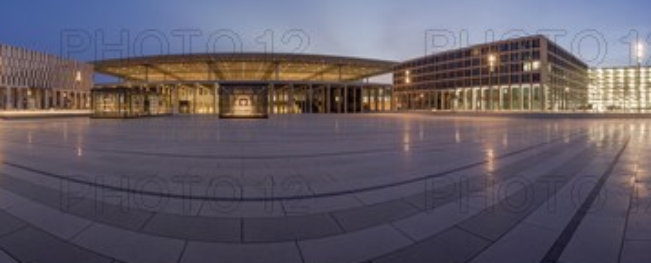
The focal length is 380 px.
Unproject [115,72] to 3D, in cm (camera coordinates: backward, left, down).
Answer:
(-5874, 3624, -1007)

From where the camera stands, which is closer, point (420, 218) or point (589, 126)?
point (420, 218)

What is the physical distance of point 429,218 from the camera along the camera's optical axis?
17.1ft

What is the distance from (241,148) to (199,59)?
42.6 meters

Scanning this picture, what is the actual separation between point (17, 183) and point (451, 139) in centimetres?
1366

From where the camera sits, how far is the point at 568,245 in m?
4.68

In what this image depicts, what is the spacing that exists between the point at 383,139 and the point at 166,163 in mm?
8752

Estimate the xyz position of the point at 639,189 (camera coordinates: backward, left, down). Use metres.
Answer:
(-7.73, -4.94, 0.88)

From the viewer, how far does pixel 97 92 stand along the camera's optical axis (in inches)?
1252

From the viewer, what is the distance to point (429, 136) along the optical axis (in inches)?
669

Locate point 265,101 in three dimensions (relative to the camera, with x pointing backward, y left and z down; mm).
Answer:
(-45300, 7616, -3648)

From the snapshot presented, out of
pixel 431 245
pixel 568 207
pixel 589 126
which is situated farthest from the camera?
pixel 589 126

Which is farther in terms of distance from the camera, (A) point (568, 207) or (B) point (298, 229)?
(A) point (568, 207)

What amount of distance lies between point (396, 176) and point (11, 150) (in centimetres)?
1008

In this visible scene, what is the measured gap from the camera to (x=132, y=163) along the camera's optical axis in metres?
7.87

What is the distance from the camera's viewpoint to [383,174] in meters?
7.85

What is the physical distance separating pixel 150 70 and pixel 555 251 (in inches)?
2489

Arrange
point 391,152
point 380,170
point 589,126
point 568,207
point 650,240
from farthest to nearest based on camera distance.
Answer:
1. point 589,126
2. point 391,152
3. point 380,170
4. point 568,207
5. point 650,240

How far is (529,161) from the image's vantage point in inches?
405

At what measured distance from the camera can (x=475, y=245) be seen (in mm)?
4439

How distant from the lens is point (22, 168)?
6.78 meters

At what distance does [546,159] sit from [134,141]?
11.8 metres
